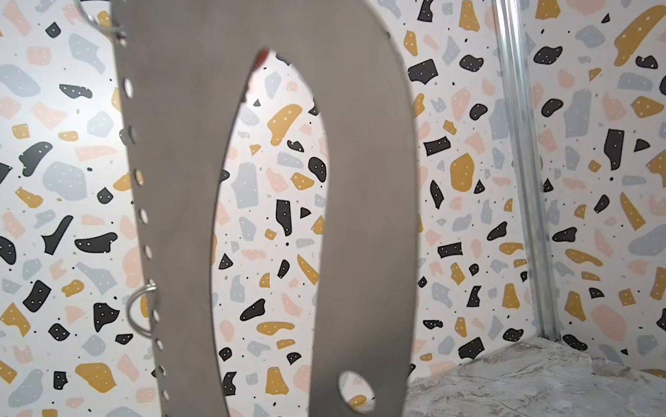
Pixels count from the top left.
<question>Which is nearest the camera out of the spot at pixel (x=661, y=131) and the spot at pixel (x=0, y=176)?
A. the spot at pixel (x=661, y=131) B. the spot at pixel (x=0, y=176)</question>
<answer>B</answer>
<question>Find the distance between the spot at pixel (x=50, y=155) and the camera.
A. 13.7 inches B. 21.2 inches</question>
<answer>B</answer>
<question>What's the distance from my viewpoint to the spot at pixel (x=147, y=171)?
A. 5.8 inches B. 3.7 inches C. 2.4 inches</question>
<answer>B</answer>
